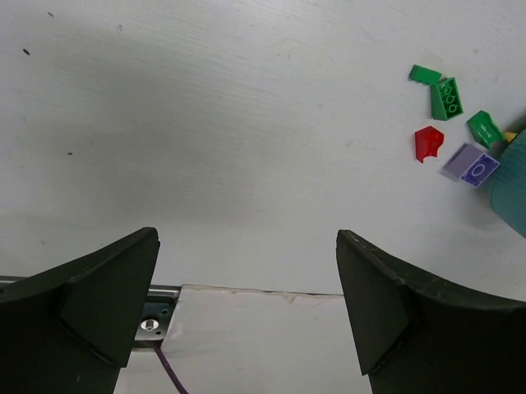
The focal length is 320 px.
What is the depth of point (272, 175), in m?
0.290
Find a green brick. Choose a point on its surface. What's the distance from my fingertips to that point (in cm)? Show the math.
Where the fingertips would meet: pixel (245, 236), depth: about 14.9 cm
Green brick: pixel (446, 104), depth: about 27.2 cm
Forward = object depth - fingertip depth = 27.2 - 14.9 = 12.3 cm
Right of the fingertips: about 16.7 cm
Down from the fingertips: about -9.8 cm
Distance = sqrt(forward^2 + right^2 + down^2) = sqrt(12.3^2 + 16.7^2 + (-9.8)^2) = 22.9 cm
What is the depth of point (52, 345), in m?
0.075
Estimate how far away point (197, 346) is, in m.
0.426
